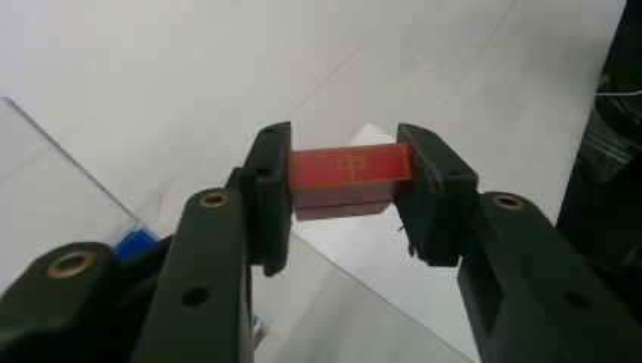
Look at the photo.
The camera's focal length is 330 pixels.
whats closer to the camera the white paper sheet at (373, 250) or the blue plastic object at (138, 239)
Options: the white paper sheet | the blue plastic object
the blue plastic object
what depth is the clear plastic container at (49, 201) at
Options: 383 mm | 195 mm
195 mm
